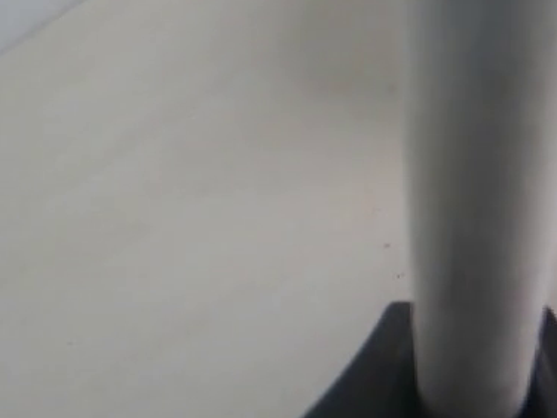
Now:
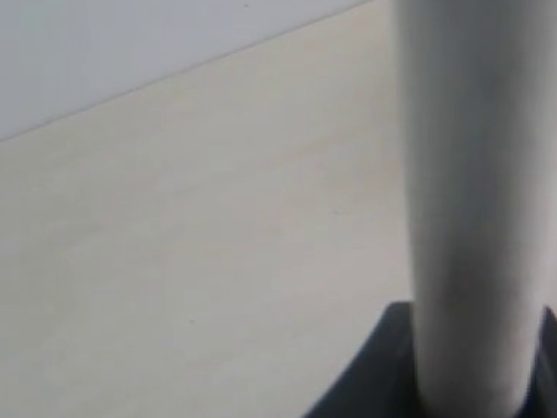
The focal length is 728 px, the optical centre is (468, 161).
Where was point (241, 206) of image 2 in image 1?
[86, 204]
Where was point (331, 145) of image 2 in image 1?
[174, 114]
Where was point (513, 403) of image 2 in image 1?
moved
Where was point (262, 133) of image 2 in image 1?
[93, 112]
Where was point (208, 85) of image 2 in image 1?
[22, 63]
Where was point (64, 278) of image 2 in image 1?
out of view
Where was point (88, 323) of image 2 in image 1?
out of view
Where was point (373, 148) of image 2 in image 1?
[222, 110]
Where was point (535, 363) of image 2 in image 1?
on the gripper
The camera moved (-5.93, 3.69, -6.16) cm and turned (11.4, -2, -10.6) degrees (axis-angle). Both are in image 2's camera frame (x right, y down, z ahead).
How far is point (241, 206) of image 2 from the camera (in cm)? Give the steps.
Match in image 1: (86, 204)
Lens distortion: small
With the camera's turn undone = (86, 204) rotated by (-11.4, 2, 10.6) degrees = (95, 280)
Parallax in x = 95 − 241 = -146 px
Pixels from centre = 95 − 468 = -373 px
Depth = (focal length × move right − pixels from centre × move ahead) ÷ parallax = (728 × (-5.93) − (-373) × (-6.16)) ÷ (-146) = (-4317.04 − 2297.68) ÷ (-146) = -6614.72 ÷ (-146) = 45.3 cm
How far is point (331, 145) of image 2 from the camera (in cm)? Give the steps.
Match in image 1: (174, 114)
Lens distortion: small
With the camera's turn undone = (174, 114) rotated by (-11.4, 2, 10.6) degrees = (203, 208)
Parallax in x = 203 − 331 = -128 px
Pixels from centre = 203 − 468 = -265 px
Depth = (focal length × move right − pixels from centre × move ahead) ÷ parallax = (728 × (-5.93) − (-265) × (-6.16)) ÷ (-128) = (-4317.04 − 1632.4) ÷ (-128) = -5949.44 ÷ (-128) = 46.5 cm
